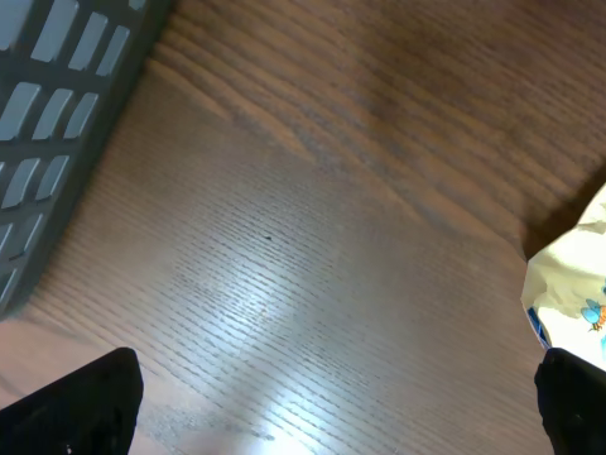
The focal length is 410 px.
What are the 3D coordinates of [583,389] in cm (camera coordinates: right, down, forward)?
(5.4, 3.1, 7.4)

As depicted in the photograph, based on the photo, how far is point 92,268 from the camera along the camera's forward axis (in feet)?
0.94

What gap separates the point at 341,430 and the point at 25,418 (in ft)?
0.82

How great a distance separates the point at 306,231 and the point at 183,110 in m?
0.11

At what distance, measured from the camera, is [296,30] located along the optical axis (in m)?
0.24

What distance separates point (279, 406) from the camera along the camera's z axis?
282 mm

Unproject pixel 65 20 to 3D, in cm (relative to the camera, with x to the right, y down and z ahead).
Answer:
(-9.0, -7.8, 16.2)

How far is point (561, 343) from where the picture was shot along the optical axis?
0.663 ft

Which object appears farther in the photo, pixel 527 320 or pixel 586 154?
pixel 527 320

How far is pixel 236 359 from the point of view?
28.1 cm

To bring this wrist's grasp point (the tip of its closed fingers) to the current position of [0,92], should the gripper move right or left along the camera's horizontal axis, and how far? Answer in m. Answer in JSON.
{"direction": "left", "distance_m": 0.114}

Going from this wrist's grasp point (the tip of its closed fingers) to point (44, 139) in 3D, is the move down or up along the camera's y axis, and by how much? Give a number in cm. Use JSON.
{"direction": "up", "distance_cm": 7.4}

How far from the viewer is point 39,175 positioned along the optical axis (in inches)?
8.23

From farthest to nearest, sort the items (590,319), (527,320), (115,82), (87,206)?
(87,206) → (527,320) → (115,82) → (590,319)

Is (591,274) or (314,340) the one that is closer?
(591,274)

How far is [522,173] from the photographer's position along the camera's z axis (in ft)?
0.77

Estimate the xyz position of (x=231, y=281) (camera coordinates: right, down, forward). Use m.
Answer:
(-0.046, 0.035, 0.272)

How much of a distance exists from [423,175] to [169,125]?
0.16m

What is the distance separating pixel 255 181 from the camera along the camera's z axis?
260 mm

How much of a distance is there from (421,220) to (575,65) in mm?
125

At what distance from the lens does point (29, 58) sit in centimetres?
15.7

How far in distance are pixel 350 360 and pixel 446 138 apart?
155 millimetres

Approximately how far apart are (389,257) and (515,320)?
90 mm

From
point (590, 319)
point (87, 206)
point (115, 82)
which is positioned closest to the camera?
point (590, 319)

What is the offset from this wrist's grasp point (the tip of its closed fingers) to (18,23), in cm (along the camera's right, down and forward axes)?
(-10.0, -10.1, 4.7)

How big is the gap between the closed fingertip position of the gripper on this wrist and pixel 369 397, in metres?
0.20
